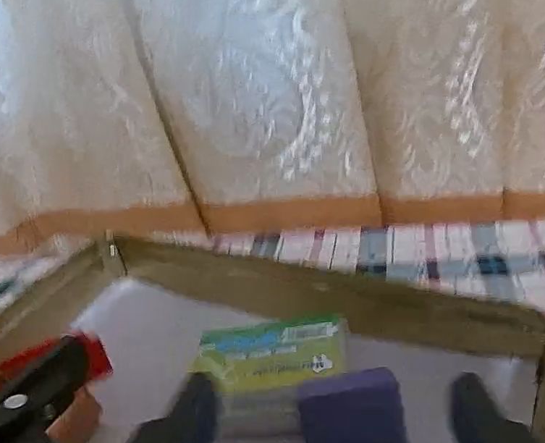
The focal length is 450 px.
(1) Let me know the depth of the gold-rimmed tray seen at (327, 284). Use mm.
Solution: 226 millimeters from the camera.
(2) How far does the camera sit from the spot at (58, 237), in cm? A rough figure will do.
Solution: The spot at (58, 237) sits about 43 centimeters away.
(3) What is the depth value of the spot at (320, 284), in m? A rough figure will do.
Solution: Roughly 0.23 meters from the viewpoint.
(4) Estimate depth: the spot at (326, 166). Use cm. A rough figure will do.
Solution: I'd estimate 33 centimeters.
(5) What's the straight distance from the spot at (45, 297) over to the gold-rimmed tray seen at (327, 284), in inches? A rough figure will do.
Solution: approx 7 inches
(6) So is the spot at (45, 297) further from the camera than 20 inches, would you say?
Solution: No.
